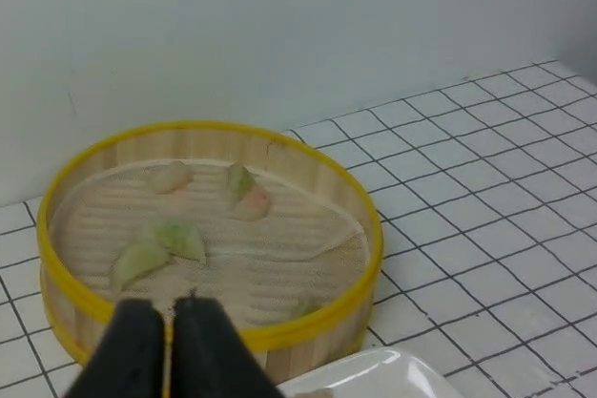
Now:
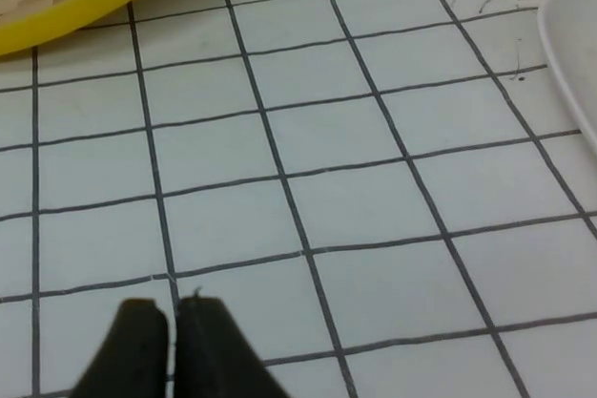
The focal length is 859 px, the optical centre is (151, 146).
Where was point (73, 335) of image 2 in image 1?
out of view
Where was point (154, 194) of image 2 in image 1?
out of view
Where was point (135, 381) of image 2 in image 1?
on the gripper
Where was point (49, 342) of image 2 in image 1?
out of view
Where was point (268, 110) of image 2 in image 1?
out of view
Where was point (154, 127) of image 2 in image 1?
out of view
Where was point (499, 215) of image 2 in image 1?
out of view
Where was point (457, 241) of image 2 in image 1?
out of view
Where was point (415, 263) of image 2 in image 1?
out of view
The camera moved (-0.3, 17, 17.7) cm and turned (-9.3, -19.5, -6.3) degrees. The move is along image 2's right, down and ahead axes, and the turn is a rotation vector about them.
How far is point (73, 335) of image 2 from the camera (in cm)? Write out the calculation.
Same point in image 1: out of view, so can't triangulate
Depth ≈ 28.2 cm
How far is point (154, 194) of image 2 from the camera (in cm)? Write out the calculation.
Same point in image 1: out of view, so can't triangulate
Depth ≈ 32.6 cm
